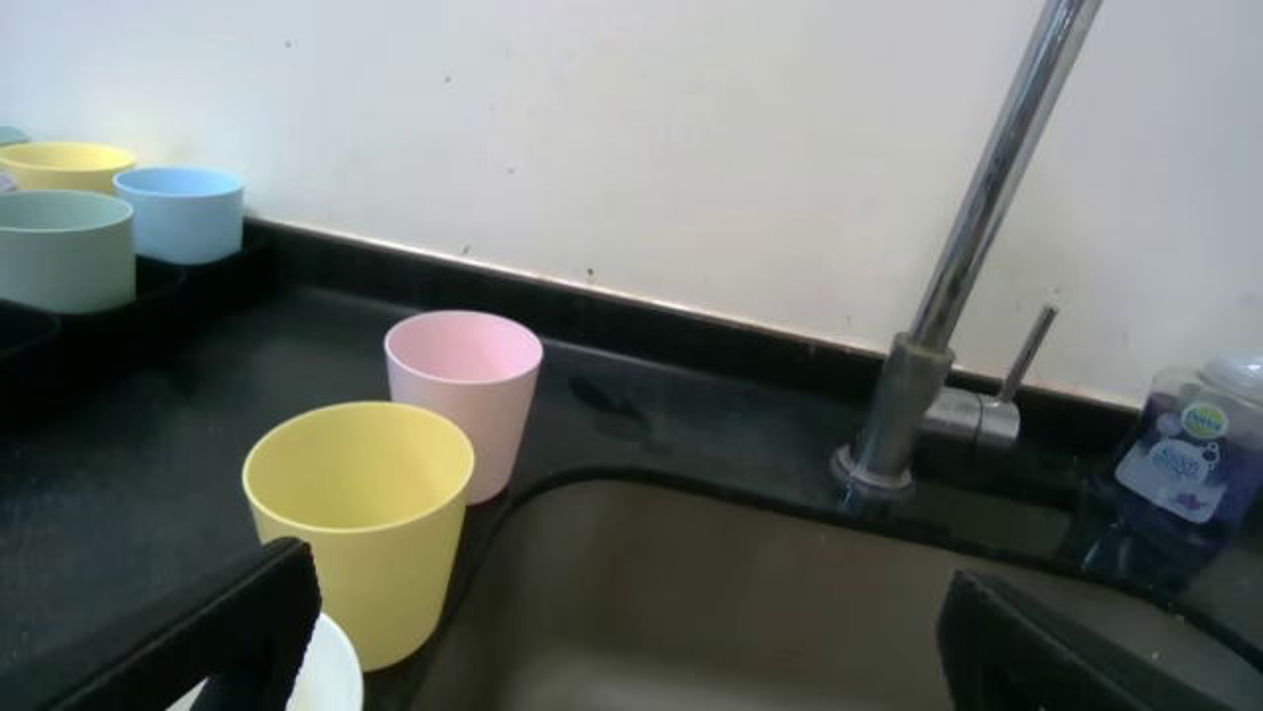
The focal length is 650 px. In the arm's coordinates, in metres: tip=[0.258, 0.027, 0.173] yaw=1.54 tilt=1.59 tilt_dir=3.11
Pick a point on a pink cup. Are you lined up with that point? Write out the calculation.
Pink cup: at (464, 392)
Spot straight below the gripper: below the picture
Gap right in the picture ≈ -0.068 m
Gap up in the picture ≈ 0.183 m
Picture right, in the arm's axes = (cos(yaw), sin(yaw)) = (cos(1.54), sin(1.54)) = (0.031, 1.000)
Picture up, in the arm's axes = (-sin(yaw), cos(yaw)) = (-1.000, 0.031)
Move = gap right * picture right + gap up * picture up = -0.068 * (0.031, 1.000) + 0.183 * (-1.000, 0.031) = (-0.185, -0.062) m
Goal = tip + move = (0.258, 0.027) + (-0.185, -0.062) = (0.073, -0.035) m
Length of the move = sqrt((-0.185)^2 + (-0.062)^2) = 0.195 m
Lined up (within 0.02 m)? 0.195 >= 0.02, so no
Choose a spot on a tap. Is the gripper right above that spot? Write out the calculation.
Tap: at (969, 277)
Spot straight below the gripper: below the picture
Gap right in the picture ≈ 0.186 m
Gap up in the picture ≈ 0.268 m
Picture right, in the arm's axes = (cos(yaw), sin(yaw)) = (cos(1.54), sin(1.54)) = (0.031, 1.000)
Picture up, in the arm's axes = (-sin(yaw), cos(yaw)) = (-1.000, 0.031)
Move = gap right * picture right + gap up * picture up = 0.186 * (0.031, 1.000) + 0.268 * (-1.000, 0.031) = (-0.262, 0.194) m
Goal = tip + move = (0.258, 0.027) + (-0.262, 0.194) = (-0.004, 0.221) m
Length of the move = sqrt((-0.262)^2 + 0.194^2) = 0.326 m
Lined up (within 0.02 m)? 0.326 >= 0.02, so no
